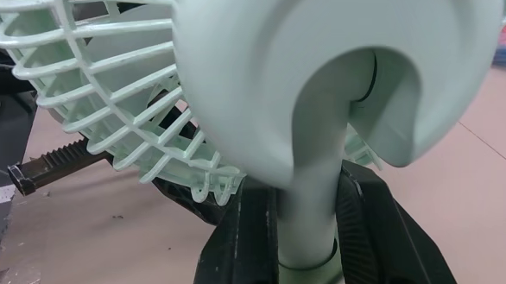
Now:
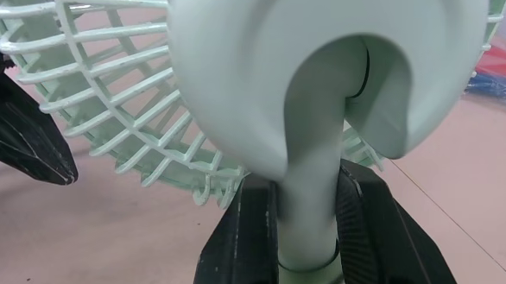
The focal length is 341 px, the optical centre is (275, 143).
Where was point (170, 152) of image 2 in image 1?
moved
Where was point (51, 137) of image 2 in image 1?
hidden
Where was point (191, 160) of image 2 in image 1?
moved
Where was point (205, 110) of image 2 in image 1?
moved
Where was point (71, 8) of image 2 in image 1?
moved
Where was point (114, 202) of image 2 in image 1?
hidden
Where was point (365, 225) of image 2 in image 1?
on the gripper
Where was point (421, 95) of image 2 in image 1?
moved
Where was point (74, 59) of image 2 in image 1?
moved
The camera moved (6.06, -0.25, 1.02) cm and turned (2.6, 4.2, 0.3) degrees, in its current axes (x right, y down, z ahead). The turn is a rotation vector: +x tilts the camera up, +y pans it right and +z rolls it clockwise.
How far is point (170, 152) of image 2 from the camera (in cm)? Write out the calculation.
In image 1: it moved, so can't triangulate
Depth by eye: about 8.6 cm
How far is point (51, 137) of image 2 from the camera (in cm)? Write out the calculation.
In image 1: hidden, so can't triangulate
Depth by eye: about 16.8 cm
